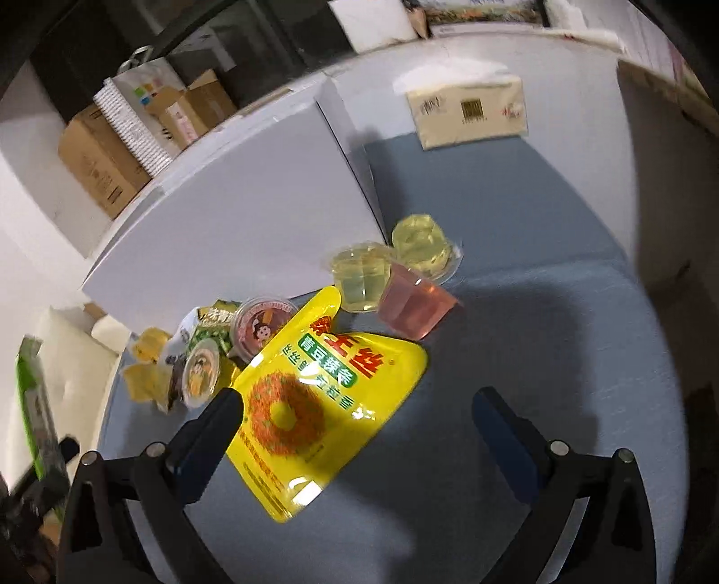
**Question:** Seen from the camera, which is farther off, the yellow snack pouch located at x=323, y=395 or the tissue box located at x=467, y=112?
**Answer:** the tissue box

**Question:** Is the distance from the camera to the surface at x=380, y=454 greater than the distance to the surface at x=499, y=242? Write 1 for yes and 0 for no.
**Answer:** 0

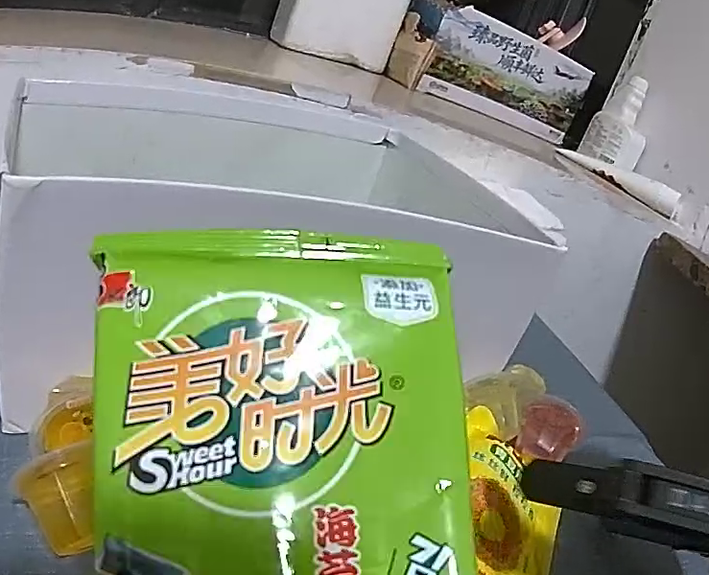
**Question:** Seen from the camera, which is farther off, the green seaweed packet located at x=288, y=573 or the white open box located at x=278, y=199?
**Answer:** the white open box

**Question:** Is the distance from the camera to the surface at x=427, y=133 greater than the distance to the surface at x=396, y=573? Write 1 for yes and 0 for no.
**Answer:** 1

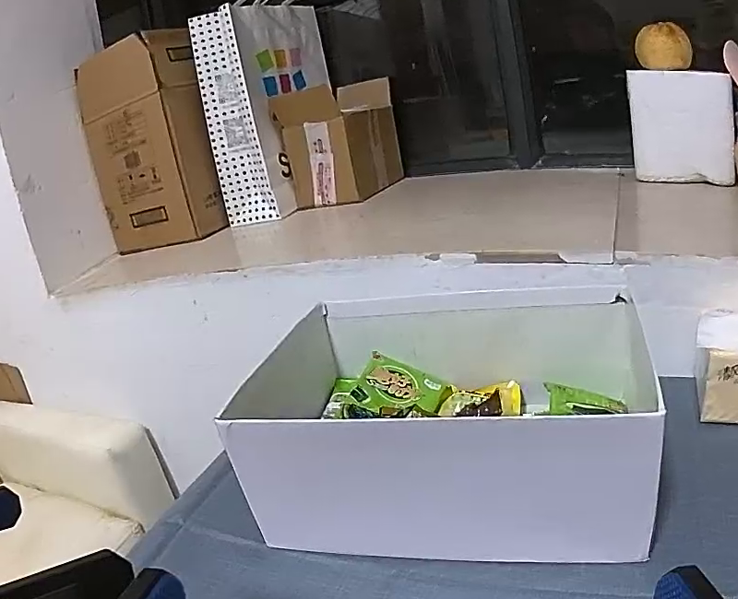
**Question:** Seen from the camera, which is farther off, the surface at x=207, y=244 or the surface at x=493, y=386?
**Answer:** the surface at x=207, y=244

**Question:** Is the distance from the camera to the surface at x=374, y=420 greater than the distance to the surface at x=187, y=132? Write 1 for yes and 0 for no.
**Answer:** 0

